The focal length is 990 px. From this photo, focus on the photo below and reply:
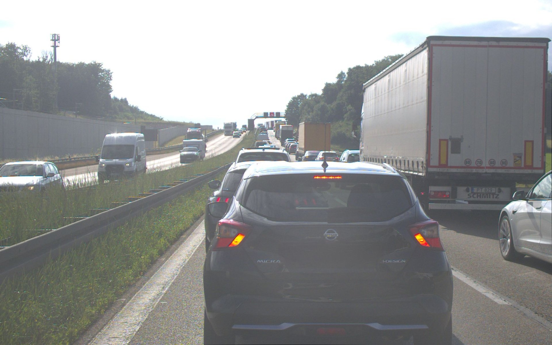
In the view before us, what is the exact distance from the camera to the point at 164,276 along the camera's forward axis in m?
12.3

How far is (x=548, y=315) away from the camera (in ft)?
31.1

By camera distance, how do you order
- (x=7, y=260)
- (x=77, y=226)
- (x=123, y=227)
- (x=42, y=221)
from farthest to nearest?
(x=123, y=227)
(x=77, y=226)
(x=42, y=221)
(x=7, y=260)

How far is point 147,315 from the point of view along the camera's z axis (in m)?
9.30

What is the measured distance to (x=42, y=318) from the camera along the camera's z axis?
7818 mm

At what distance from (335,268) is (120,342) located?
2326 millimetres

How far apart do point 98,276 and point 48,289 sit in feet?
3.14

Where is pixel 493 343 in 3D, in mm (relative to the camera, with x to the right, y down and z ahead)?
(1776, 1405, 7976)

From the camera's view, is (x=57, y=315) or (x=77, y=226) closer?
(x=57, y=315)

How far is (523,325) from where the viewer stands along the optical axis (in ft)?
29.3

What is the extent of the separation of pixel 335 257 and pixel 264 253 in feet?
1.56

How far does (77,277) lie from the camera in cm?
970

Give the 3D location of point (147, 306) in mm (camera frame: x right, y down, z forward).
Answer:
(-1274, 1364, 9867)

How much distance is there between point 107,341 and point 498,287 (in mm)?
5258

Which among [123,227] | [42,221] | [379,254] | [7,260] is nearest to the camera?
[379,254]

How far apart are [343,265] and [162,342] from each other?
2.18 m

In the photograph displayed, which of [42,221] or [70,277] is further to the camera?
[42,221]

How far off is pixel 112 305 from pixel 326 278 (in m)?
3.89

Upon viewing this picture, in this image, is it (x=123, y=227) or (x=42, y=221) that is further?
(x=123, y=227)

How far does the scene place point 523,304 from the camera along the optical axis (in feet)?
33.3

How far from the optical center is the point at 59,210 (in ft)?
39.5

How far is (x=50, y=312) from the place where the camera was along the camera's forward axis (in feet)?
26.8

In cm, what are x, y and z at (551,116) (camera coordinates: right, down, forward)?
(589, -110, 2089)
